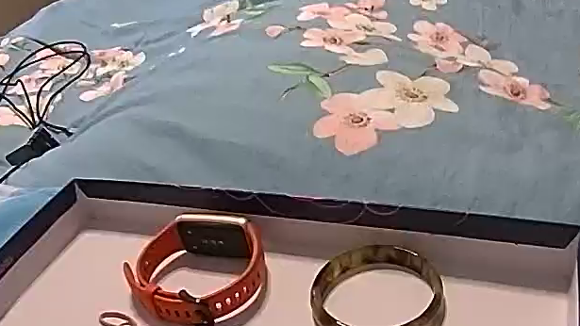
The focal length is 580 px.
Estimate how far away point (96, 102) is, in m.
0.824
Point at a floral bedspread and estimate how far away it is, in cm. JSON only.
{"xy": [505, 39], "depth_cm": 69.1}
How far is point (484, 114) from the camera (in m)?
0.503
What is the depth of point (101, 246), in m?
0.348
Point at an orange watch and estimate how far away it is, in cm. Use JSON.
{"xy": [191, 235], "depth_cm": 31.0}
